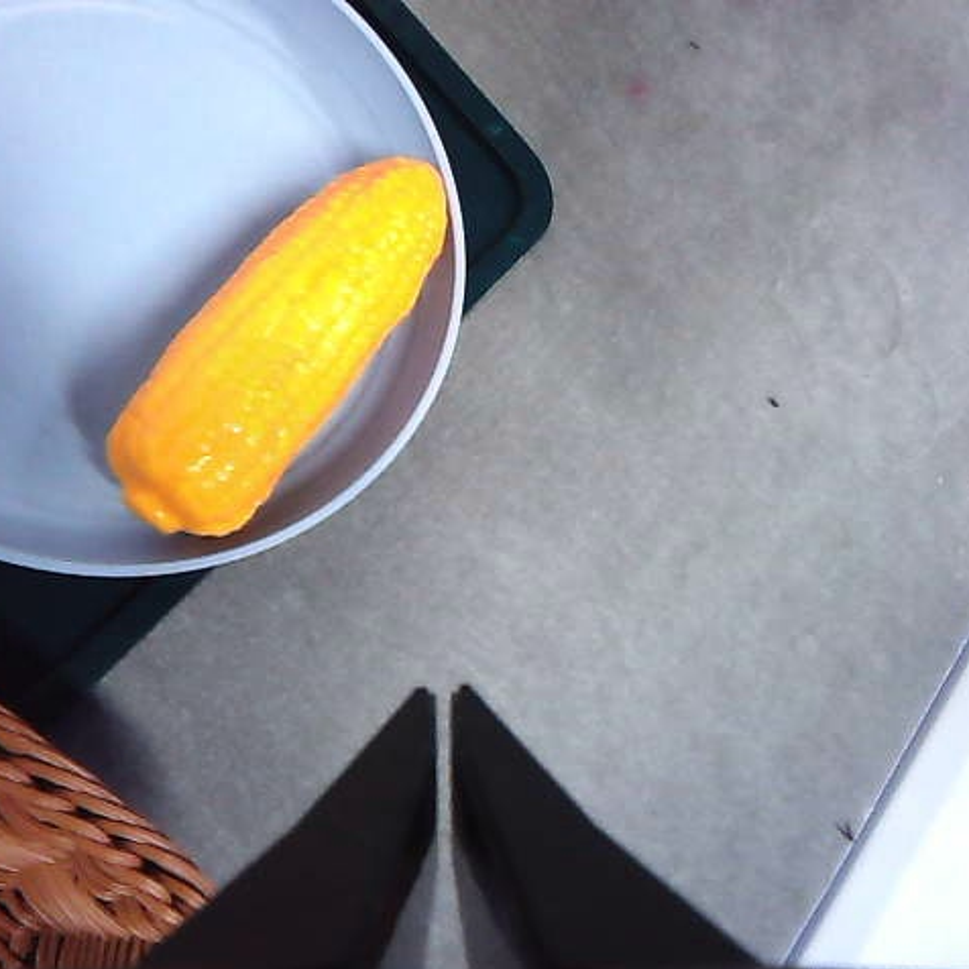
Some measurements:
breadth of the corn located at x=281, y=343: 2 inches
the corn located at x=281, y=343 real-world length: 5 inches
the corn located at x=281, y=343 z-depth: 10 inches
